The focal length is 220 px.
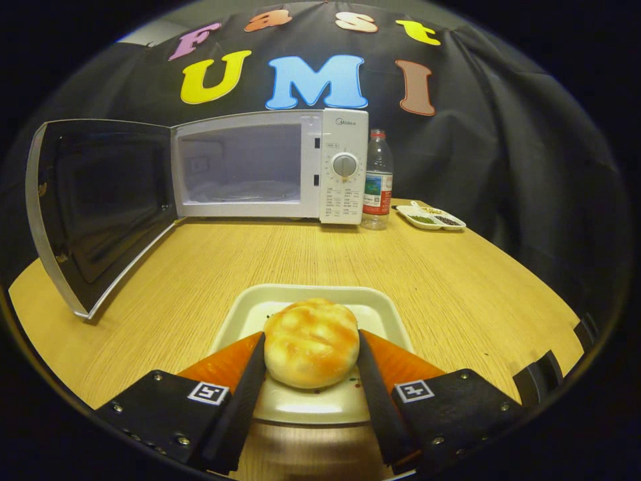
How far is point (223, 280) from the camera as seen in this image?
244 millimetres

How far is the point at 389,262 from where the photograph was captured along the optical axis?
30.6 centimetres

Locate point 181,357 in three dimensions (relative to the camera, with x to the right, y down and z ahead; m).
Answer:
(-0.115, 0.111, 0.130)

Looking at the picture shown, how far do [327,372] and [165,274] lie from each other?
0.265m

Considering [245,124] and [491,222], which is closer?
[245,124]

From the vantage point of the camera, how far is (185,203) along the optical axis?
15.76 inches

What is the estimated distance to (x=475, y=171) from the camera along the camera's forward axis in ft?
2.004

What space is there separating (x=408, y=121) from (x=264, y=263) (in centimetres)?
71.0

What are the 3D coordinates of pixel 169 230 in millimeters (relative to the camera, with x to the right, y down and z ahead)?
(-329, -30, 398)

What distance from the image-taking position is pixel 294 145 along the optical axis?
355mm

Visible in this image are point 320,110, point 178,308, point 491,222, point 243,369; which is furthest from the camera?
point 491,222

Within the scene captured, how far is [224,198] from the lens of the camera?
41.4cm

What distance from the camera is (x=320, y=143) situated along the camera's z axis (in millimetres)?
349

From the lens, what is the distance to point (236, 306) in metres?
0.175

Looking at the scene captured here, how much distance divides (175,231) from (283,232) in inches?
9.41

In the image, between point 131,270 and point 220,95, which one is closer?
point 131,270

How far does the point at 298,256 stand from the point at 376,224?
189mm
